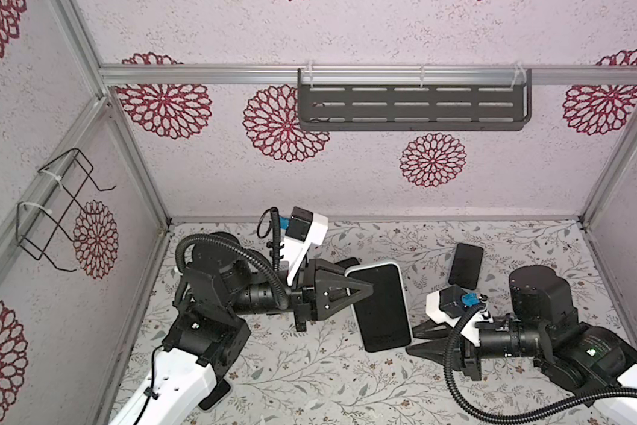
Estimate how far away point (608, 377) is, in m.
0.492
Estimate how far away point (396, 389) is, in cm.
93.4
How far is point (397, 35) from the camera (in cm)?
89.7
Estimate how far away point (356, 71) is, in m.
0.931
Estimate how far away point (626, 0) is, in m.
0.853
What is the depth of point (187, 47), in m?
0.910
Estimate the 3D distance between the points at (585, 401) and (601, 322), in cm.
59.2
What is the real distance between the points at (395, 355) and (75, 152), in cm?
75.1
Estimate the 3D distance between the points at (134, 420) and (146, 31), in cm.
77.3
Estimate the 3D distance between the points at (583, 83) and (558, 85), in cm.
5.2
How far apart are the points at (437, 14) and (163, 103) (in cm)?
62.0
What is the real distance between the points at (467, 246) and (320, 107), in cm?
51.4
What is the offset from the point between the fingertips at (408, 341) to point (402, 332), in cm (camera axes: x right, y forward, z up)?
-1.0, -2.3, 1.7
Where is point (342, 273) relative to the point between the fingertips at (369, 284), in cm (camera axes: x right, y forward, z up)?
-3.7, -0.6, 1.5
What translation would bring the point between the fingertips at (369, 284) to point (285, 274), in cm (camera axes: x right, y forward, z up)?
-10.6, -3.9, 1.5
